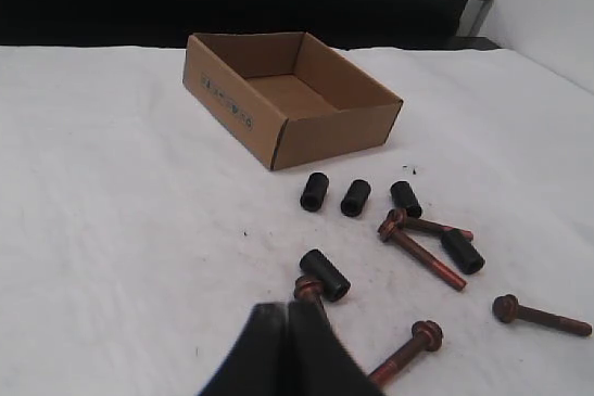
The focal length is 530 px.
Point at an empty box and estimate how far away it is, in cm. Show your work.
Location: (231, 104)
Edge pixels: (193, 34), (359, 150)
Apparent size = sqrt((359 - 193)^2 + (150 - 34)^2) = 203 px
True size: about 18.8 cm
Distance = focal length * true size / apparent size = 530 * 18.8 / 203 = 49.1 cm
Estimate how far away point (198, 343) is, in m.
0.292
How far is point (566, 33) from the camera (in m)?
0.807
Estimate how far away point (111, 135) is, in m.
0.426
